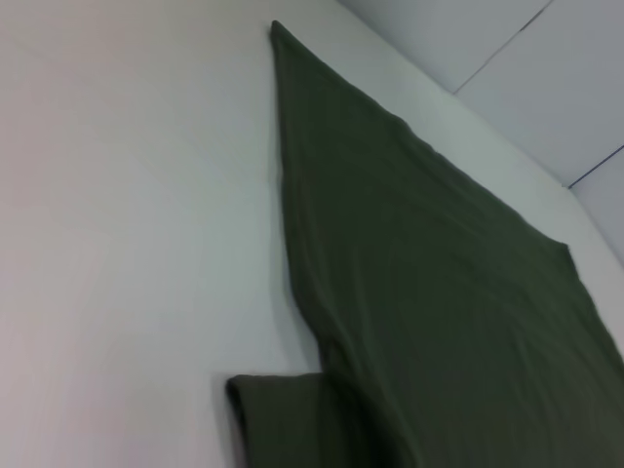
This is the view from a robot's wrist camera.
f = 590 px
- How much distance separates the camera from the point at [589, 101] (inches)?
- 41.0 inches
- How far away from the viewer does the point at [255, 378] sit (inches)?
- 10.5 inches
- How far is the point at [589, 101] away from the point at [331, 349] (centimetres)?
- 92.1 centimetres
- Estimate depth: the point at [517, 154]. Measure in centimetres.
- 105.6 centimetres
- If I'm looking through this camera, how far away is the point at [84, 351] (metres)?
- 0.218 metres
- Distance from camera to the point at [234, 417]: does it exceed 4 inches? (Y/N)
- Y
